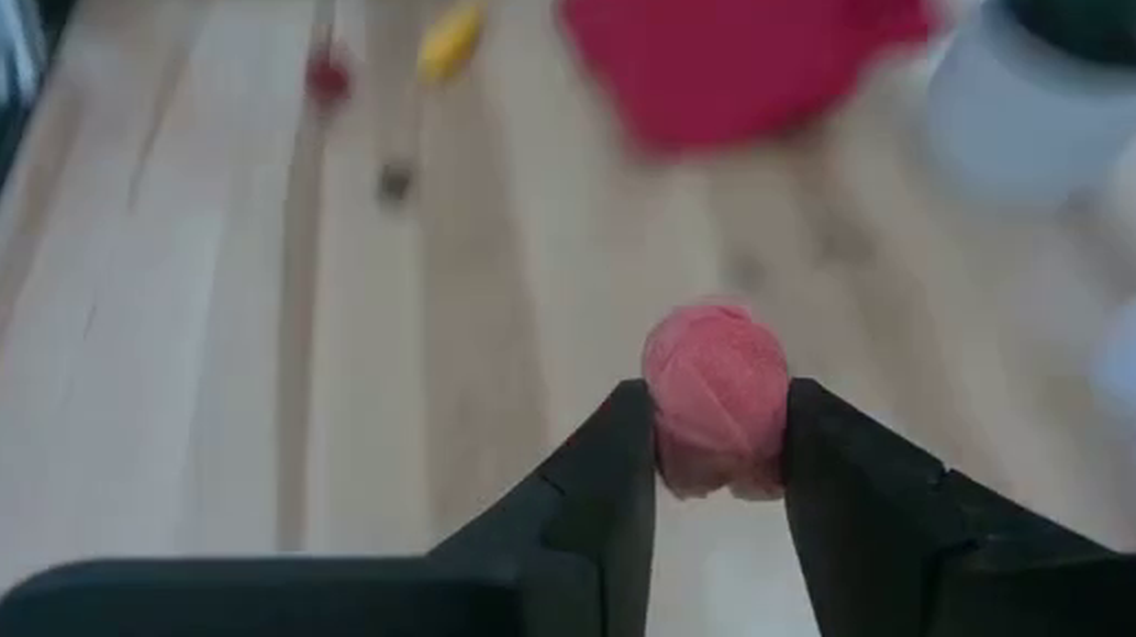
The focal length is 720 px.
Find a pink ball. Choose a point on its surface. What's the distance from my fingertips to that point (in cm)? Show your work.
Where the fingertips would meet: pixel (717, 404), depth ≈ 10.9 cm
Pink ball: pixel (713, 356), depth ≈ 10.3 cm
Ahead = object depth − fingertip depth = 10.3 − 10.9 = -0.6 cm
Right of the fingertips ≈ -0.1 cm
Down from the fingertips ≈ -0.8 cm
Distance = √(ahead² + right² + down²) = √((-0.6)² + (-0.1)² + (-0.8)²) = 1.0 cm
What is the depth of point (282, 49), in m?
0.399
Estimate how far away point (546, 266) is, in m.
0.323
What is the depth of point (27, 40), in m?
0.366
